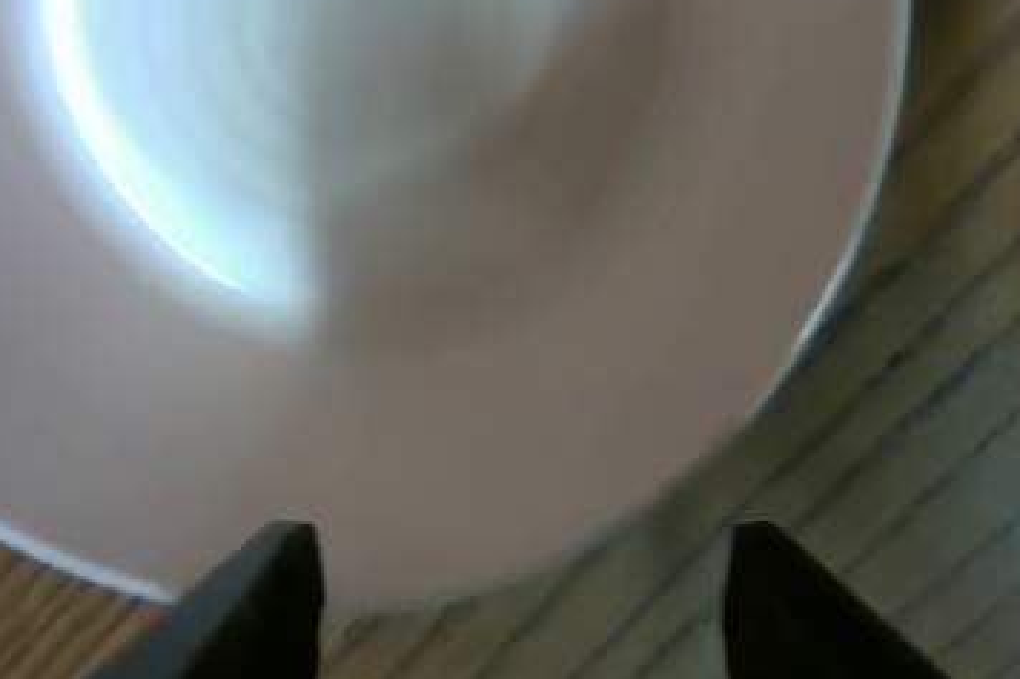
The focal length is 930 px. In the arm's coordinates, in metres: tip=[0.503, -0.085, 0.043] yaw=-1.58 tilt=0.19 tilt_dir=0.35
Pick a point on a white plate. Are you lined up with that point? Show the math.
White plate: pixel (411, 336)
Spot straight below the gripper: (530, 388)
Offset right in the picture ≈ -0.018 m
Offset up in the picture ≈ 0.008 m
Picture right, in the arm's axes = (cos(yaw), sin(yaw)) = (cos(-1.58), sin(-1.58)) = (-0.009, -1.000)
Picture up, in the arm's axes = (-sin(yaw), cos(yaw)) = (1.000, -0.009)
Move = offset right × picture right + offset up × picture up = -0.018 × (-0.009, -1.000) + 0.008 × (1.000, -0.009) = (0.008, 0.018) m
Goal = tip + move = (0.503, -0.085) + (0.008, 0.018) = (0.511, -0.067) m
Length of the move = √(0.008² + 0.018²) = 0.01970 m
Lined up (within 0.02 m)? 0.01970 < 0.02, so yes
